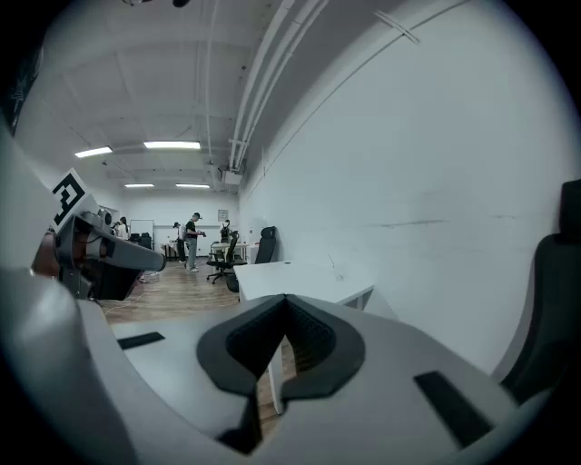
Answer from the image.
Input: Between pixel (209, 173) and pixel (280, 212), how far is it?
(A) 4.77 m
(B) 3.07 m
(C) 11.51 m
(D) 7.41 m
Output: (A) 4.77 m
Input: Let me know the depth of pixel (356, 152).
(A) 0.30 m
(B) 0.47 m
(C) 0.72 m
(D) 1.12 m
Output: (C) 0.72 m
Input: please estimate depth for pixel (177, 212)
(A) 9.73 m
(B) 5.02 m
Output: (B) 5.02 m
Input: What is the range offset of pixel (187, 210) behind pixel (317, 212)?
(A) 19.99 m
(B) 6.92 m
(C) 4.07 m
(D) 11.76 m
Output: (C) 4.07 m
